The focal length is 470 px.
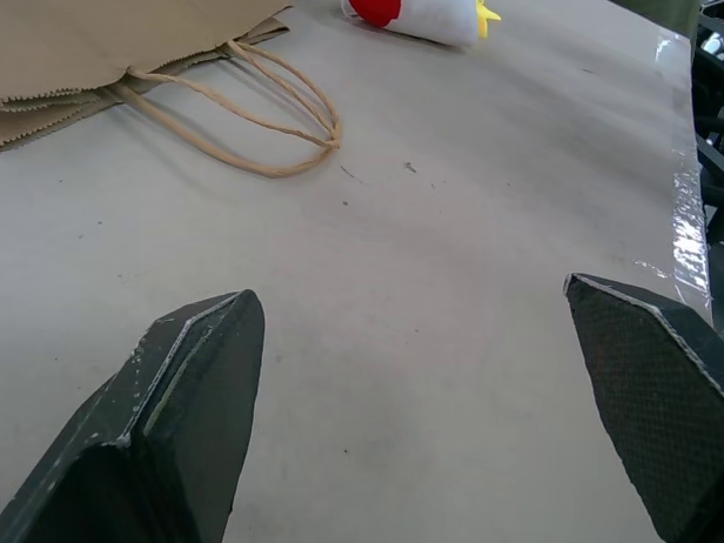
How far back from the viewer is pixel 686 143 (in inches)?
14.94

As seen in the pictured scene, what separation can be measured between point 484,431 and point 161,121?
0.189 metres

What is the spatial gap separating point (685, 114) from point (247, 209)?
43.6 centimetres

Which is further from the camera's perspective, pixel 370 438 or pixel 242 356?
pixel 370 438

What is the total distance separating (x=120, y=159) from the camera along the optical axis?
19.4cm

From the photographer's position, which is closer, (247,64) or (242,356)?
(242,356)

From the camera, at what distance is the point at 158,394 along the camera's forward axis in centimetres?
6.0

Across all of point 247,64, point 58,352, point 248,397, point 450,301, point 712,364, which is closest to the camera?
point 712,364

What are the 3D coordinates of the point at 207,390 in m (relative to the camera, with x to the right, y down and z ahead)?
(-0.022, 0.017, 0.067)

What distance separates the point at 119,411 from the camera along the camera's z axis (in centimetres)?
5.9

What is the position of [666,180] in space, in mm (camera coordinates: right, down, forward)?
(219, -65, 327)

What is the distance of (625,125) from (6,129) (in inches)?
15.89

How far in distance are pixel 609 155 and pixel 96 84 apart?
0.316m

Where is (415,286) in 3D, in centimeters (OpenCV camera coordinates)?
(2.2, 0.6, 19.2)

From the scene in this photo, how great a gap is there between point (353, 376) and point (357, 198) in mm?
95

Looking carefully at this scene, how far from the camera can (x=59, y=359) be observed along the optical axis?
135 mm

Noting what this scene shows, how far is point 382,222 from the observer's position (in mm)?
214

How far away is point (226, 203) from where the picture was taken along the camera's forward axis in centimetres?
19.4

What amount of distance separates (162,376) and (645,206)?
319 mm

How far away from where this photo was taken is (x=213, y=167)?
0.673 feet

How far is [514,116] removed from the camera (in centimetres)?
32.1

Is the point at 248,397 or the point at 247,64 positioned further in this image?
the point at 247,64

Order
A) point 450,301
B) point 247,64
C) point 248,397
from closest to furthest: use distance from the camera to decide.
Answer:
point 248,397 < point 450,301 < point 247,64
